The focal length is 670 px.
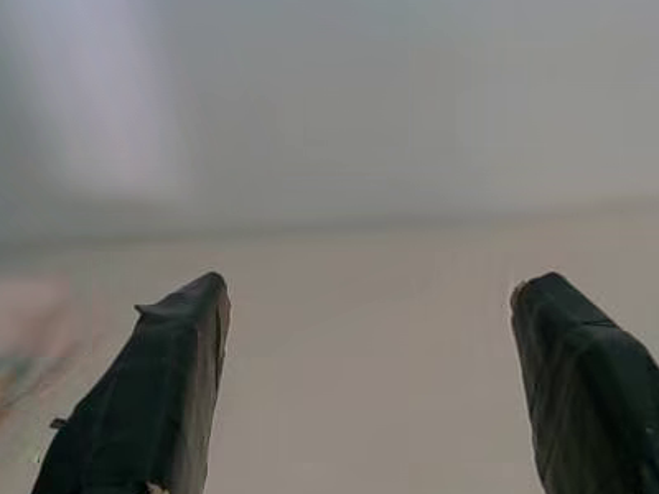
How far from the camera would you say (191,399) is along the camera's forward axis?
3.04 inches

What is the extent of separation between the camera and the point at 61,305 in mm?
759

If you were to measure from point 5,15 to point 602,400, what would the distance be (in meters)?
0.931

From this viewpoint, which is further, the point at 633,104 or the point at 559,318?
the point at 633,104

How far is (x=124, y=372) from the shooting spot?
0.074 m

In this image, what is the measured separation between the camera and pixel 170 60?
84.1cm

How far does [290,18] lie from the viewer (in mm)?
810

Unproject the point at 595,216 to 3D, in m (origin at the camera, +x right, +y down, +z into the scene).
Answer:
(0.342, -0.040, 0.870)

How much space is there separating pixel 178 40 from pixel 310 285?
35.3cm

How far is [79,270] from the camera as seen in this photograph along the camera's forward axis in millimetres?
928

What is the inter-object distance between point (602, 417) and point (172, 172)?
88.1 centimetres

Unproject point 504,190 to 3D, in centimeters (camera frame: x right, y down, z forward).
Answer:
(23.1, -7.5, 88.6)

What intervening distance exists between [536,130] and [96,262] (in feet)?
2.050

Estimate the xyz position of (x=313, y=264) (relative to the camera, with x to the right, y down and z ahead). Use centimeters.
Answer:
(-2.1, 2.2, 84.9)

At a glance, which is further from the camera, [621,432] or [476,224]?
[476,224]

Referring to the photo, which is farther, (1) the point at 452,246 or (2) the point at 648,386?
(1) the point at 452,246

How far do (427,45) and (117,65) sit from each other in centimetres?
39.8

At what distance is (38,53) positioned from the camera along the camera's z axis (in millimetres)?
846

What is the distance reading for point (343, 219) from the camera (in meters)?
0.925

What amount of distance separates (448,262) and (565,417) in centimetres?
73.3

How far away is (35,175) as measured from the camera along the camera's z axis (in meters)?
0.926
